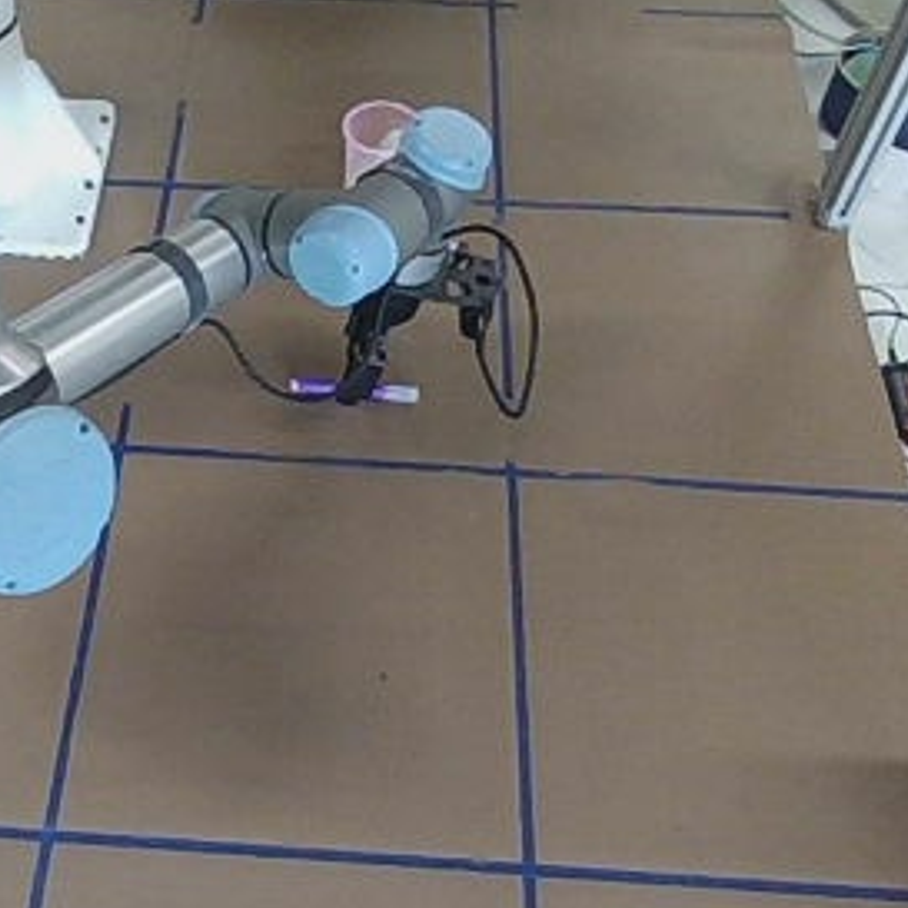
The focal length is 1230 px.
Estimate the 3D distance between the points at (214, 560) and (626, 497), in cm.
41.5
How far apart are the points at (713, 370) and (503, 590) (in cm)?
37.2
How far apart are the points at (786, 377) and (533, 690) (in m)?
0.480
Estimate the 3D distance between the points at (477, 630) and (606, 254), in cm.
52.9
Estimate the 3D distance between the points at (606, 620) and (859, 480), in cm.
31.9
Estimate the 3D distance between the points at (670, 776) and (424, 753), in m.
0.211
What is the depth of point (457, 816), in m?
1.033
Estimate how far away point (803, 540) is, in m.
1.193
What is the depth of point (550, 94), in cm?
158.6
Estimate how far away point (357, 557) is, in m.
1.181
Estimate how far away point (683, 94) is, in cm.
158.5
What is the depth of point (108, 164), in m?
1.489
